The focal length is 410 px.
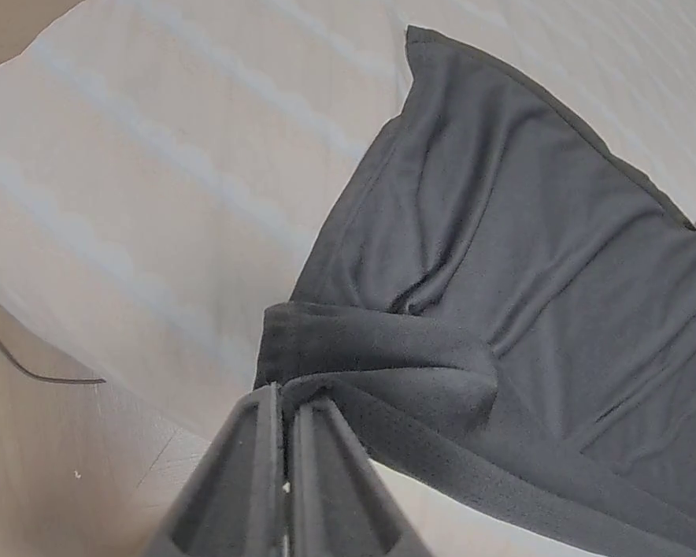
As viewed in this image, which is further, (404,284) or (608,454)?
(608,454)

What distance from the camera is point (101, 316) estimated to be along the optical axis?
206 mm

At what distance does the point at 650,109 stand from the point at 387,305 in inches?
17.07

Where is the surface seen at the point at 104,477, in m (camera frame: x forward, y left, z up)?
(0.544, 0.354, -0.323)

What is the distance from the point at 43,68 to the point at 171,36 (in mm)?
91

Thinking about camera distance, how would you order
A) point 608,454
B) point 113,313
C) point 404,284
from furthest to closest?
1. point 608,454
2. point 404,284
3. point 113,313

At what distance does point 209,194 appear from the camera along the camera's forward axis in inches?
9.01

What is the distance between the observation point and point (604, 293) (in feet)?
1.06

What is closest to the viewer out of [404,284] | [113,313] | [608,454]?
[113,313]

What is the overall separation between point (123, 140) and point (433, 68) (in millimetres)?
238

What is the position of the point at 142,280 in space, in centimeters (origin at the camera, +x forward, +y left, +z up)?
(21.0, 11.3, -0.4)

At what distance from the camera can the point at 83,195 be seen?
200 mm

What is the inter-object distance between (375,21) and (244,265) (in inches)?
9.12

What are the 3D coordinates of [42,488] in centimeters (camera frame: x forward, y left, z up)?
(50.5, 44.5, -35.1)

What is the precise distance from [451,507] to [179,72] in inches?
13.34

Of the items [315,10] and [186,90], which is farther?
[315,10]

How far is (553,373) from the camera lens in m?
0.29

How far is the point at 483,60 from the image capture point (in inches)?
12.34

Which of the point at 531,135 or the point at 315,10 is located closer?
the point at 315,10

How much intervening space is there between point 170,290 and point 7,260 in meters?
0.11

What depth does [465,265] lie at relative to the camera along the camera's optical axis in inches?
11.05

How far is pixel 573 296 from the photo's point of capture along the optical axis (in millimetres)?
308

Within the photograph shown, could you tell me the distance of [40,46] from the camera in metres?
0.20
